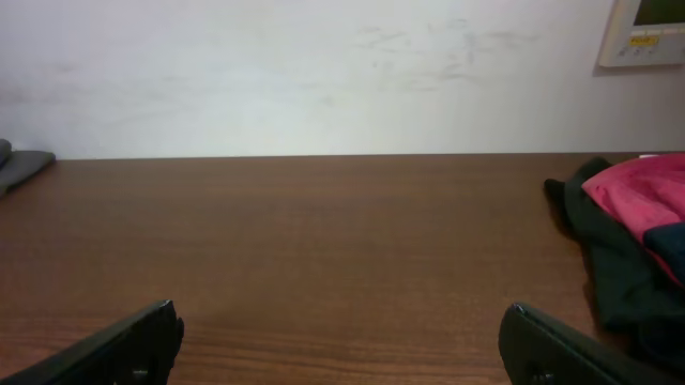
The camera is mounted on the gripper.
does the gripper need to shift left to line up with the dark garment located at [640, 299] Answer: No.
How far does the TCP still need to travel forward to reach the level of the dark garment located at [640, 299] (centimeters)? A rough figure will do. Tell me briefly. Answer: Around 16 cm to go.
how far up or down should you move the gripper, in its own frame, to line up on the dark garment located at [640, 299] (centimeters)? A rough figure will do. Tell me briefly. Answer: You'd move 13 cm down.
